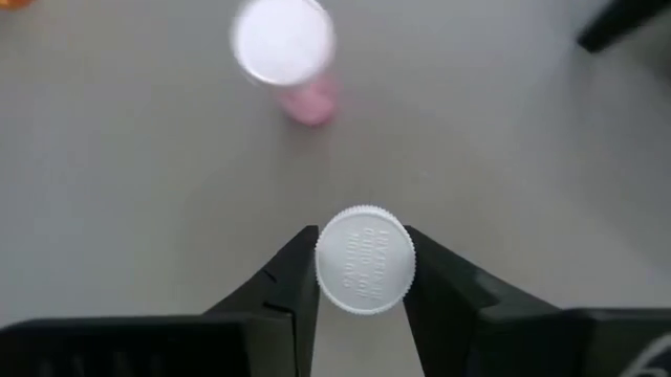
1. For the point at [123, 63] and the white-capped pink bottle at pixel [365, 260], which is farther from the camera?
The point at [123, 63] is the more distant one.
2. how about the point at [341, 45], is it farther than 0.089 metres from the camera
Yes.
